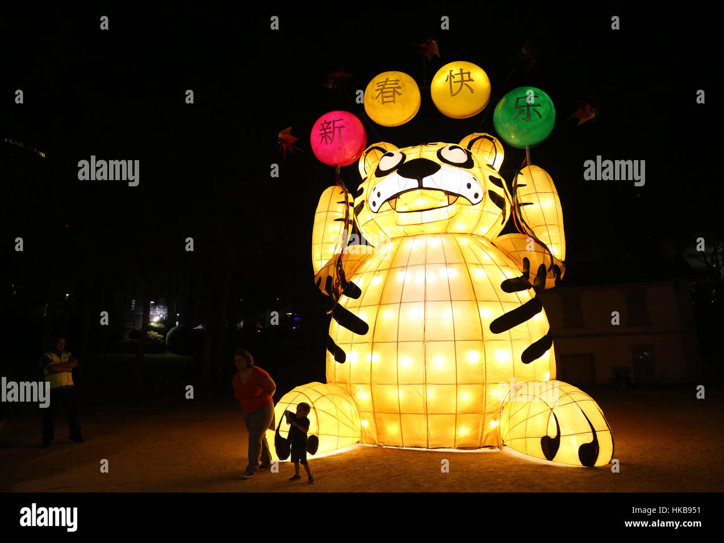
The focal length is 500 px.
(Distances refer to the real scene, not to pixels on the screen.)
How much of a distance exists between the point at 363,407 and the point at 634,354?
16712mm

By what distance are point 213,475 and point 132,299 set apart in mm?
27105

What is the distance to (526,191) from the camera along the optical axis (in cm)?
720

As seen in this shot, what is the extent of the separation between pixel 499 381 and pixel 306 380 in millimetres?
14980

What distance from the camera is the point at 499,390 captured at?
6169 mm

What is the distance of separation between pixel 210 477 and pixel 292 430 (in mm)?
1057

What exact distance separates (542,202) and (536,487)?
3.85 meters

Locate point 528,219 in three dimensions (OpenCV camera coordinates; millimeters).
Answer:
(2379, -741, 7155)

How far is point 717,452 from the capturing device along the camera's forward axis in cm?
674

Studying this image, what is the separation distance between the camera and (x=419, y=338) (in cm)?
625

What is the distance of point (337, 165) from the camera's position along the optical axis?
25.4 ft

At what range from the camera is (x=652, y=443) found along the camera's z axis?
7.45 meters

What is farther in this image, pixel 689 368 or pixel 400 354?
pixel 689 368

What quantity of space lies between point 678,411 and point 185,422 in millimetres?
10809

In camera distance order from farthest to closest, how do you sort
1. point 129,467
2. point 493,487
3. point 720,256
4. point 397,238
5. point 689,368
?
point 720,256 → point 689,368 → point 397,238 → point 129,467 → point 493,487

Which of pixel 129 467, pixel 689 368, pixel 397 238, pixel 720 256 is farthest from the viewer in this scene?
pixel 720 256

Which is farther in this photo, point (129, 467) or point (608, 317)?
point (608, 317)

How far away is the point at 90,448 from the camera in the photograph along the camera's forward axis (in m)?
7.47

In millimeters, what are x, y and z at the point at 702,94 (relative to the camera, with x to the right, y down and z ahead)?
(9360, -4876, 13807)

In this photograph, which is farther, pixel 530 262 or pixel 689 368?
pixel 689 368

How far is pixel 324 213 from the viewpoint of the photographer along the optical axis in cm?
790

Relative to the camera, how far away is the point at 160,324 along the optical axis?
42609 millimetres

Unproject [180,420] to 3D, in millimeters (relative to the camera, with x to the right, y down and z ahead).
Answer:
(-3869, 3171, 10708)
